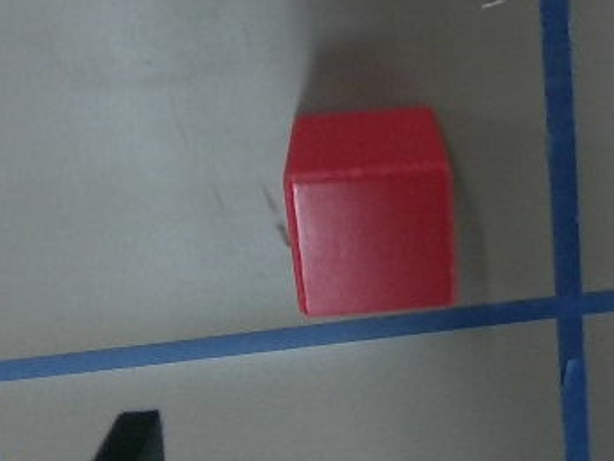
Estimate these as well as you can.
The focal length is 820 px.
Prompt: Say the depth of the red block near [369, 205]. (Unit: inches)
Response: 9.7 inches

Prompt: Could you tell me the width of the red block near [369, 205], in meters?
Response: 0.049 meters

